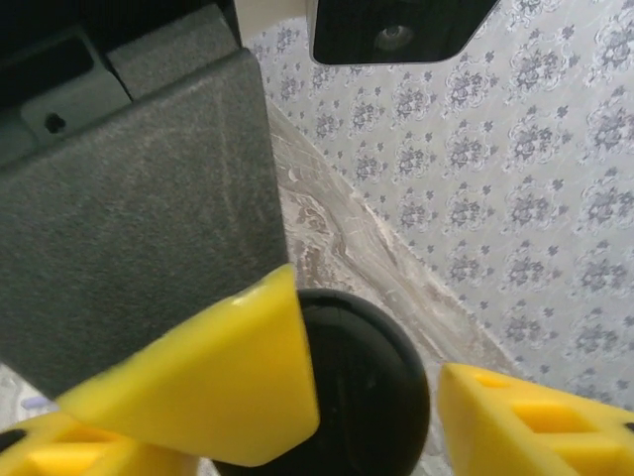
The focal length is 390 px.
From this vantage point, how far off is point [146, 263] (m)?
0.051 meters.
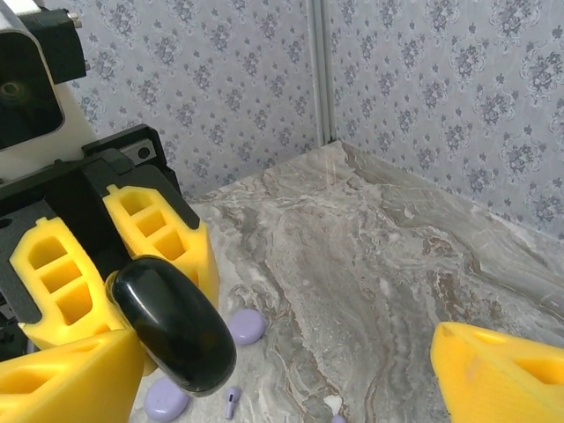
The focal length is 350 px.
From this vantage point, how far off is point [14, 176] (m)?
0.142 meters.
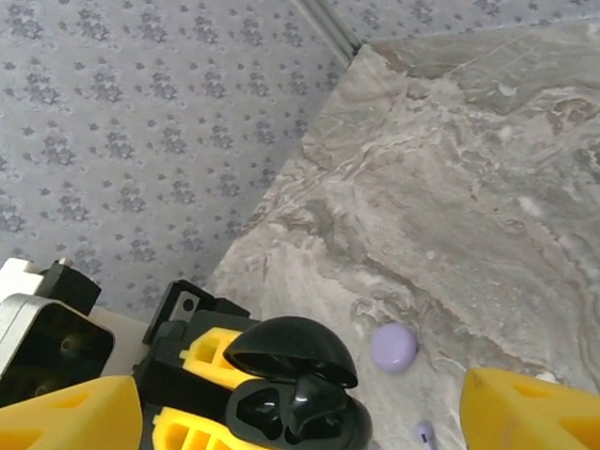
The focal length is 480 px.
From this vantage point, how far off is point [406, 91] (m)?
0.722 meters.
